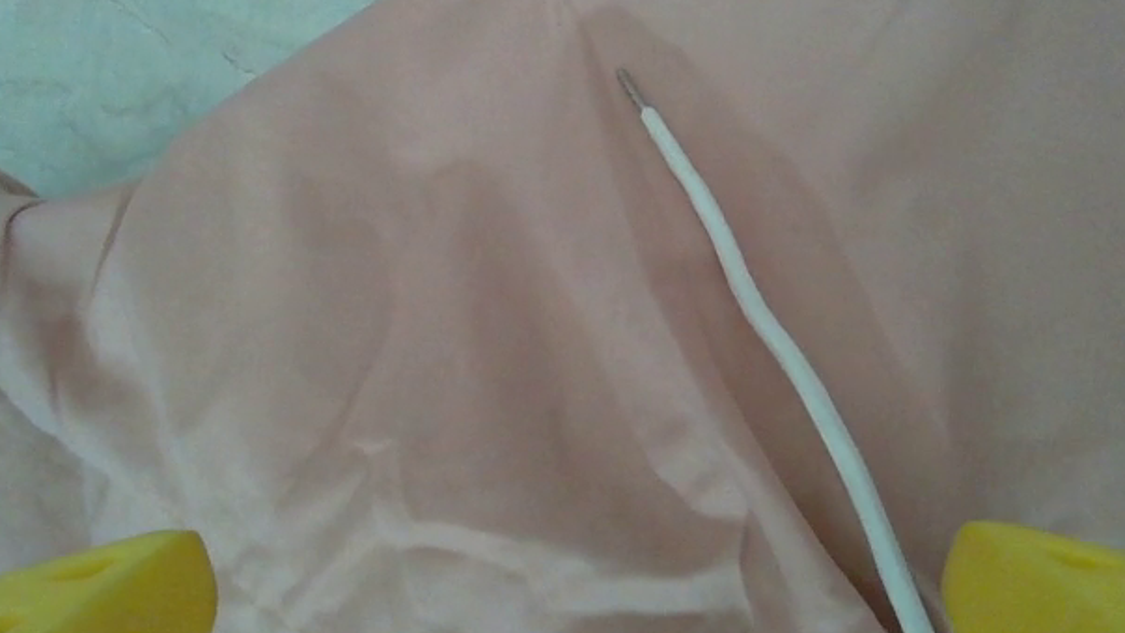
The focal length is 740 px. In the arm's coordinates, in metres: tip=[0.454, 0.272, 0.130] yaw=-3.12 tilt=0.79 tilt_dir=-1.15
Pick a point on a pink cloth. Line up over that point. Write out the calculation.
Pink cloth: at (461, 400)
Where the gripper would land: (711, 525)
Offset right in the image ≈ -0.061 m
Offset up in the image ≈ 0.031 m
Image right, in the arm's axes = (cos(yaw), sin(yaw)) = (cos(-3.12), sin(-3.12)) = (-1.000, -0.022)
Image up, in the arm's axes = (-sin(yaw), cos(yaw)) = (0.022, -1.000)
Move = offset right · image right + offset up · image up = -0.061 · (-1.000, -0.022) + 0.031 · (0.022, -1.000) = (0.062, -0.030) m
Goal = tip + move = (0.454, 0.272) + (0.062, -0.030) = (0.516, 0.242) m
Length of the move = √(0.062² + (-0.030)²) = 0.069 m
Lined up before the move (within 0.02 m)? 0.069 ≥ 0.02, so no
